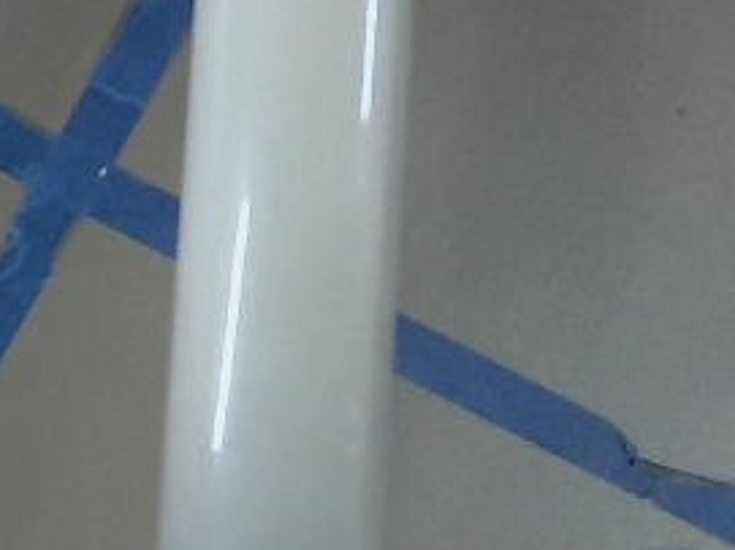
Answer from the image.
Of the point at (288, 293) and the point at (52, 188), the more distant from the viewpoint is the point at (52, 188).
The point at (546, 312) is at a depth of 21.4 centimetres.
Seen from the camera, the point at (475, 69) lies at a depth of 19.6 centimetres.
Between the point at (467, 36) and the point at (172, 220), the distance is 5.5 centimetres.
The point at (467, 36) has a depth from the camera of 19.4 centimetres.
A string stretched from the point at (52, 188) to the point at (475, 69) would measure 6.9 centimetres.
